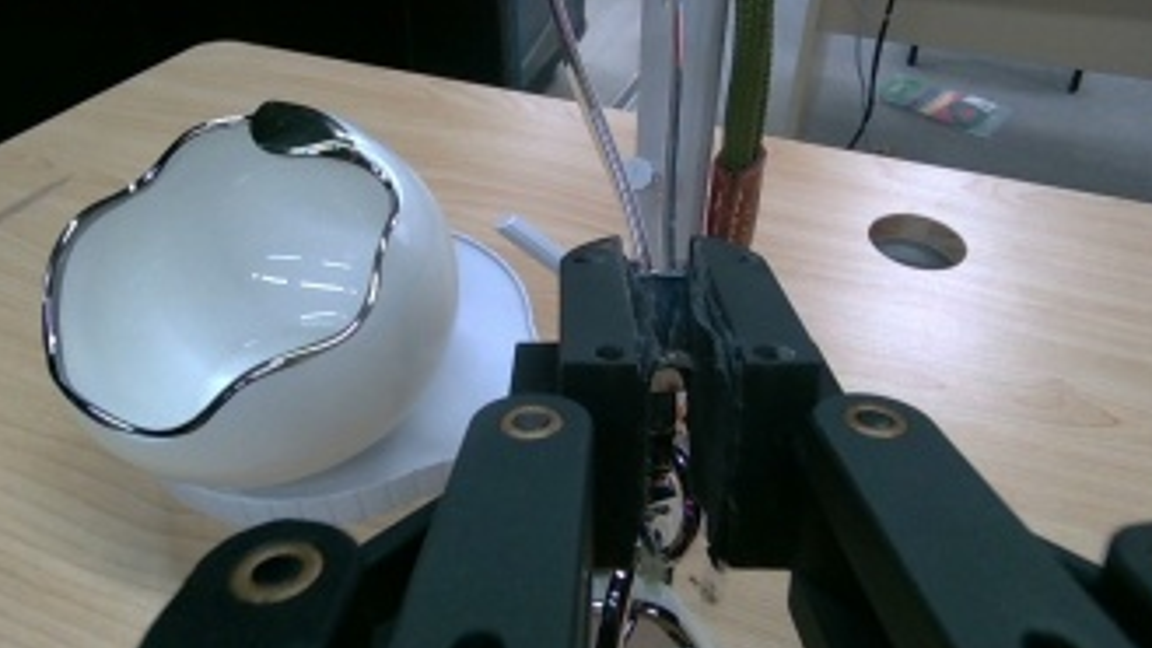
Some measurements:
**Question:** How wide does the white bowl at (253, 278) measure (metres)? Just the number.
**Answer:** 0.120

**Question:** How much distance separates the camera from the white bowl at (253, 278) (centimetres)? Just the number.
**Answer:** 30.1

